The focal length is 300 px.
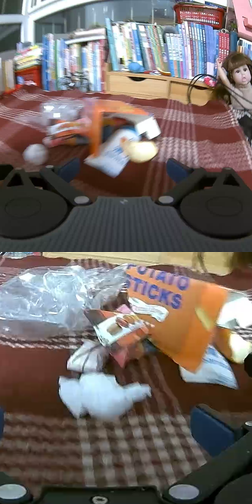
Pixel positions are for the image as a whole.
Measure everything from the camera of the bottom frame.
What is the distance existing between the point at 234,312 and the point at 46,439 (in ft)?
0.806

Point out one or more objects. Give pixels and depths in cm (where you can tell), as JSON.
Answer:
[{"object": "crumpled white tissue", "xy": [101, 395], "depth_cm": 20.0}, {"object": "clear plastic bag", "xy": [45, 299]}, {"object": "small snack wrapper", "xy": [121, 327], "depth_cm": 25.1}]

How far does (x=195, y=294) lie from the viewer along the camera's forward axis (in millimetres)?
254

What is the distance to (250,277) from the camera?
552 millimetres

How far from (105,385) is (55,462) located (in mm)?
64

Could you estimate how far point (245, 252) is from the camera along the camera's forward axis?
0.570 meters

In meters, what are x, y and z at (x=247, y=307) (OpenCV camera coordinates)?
(0.139, -0.076, 0.309)

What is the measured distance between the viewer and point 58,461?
0.176 meters

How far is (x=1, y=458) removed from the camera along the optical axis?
0.165 metres

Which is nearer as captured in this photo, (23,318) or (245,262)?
(23,318)

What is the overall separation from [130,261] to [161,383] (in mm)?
396

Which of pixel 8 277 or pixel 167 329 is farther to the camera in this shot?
pixel 8 277

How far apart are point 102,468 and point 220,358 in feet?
0.599

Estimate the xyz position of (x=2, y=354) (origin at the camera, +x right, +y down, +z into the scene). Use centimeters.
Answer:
(-10.8, -1.9, 24.4)

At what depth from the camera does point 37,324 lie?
247 mm

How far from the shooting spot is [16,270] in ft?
1.372

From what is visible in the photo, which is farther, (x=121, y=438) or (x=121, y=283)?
(x=121, y=283)

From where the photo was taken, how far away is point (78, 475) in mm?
171
